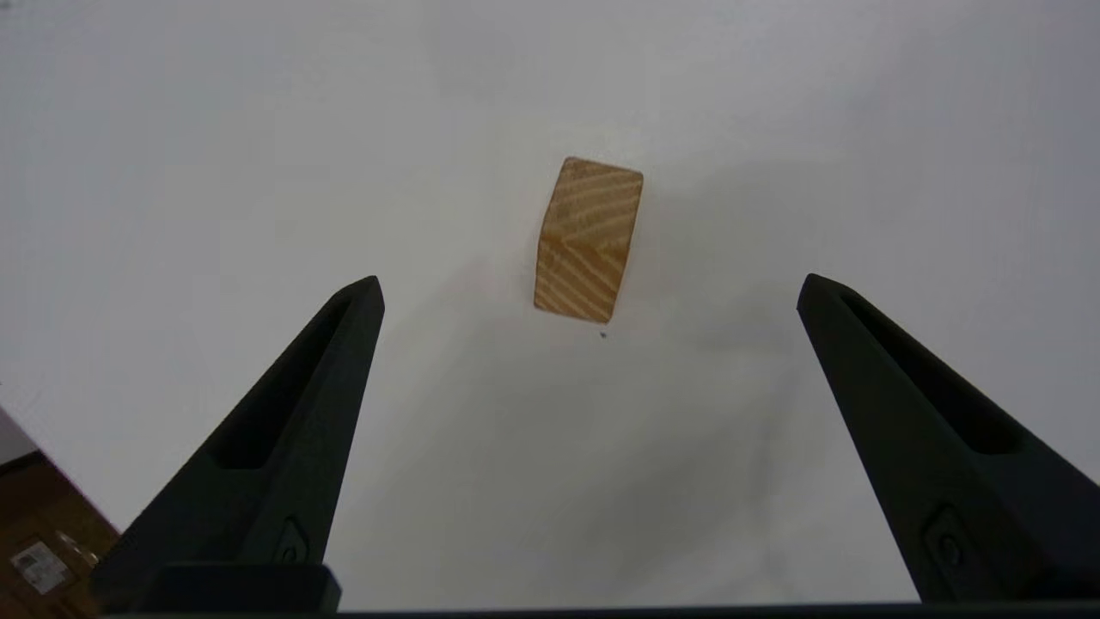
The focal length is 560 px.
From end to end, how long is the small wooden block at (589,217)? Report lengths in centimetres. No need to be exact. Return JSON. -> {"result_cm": 5}
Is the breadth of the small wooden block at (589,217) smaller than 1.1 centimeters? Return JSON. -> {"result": false}
